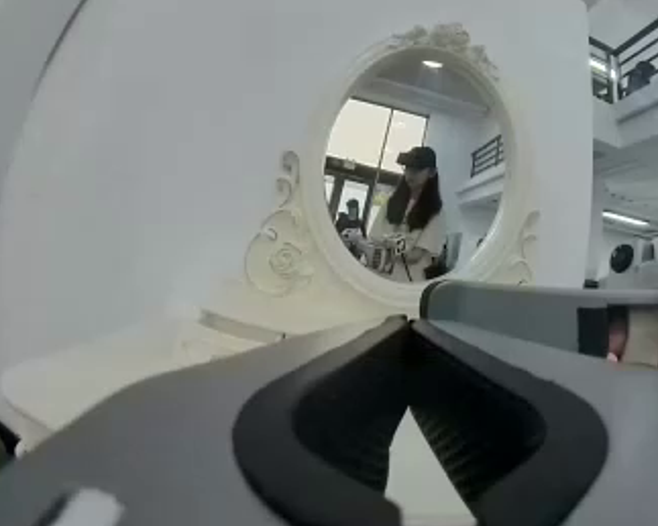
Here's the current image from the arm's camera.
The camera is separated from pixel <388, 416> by 11 cm.
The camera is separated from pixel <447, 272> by 70 cm.
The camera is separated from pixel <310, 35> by 66 cm.
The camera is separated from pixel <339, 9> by 64 cm.
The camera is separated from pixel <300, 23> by 66 cm.
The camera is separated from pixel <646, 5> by 164 cm.
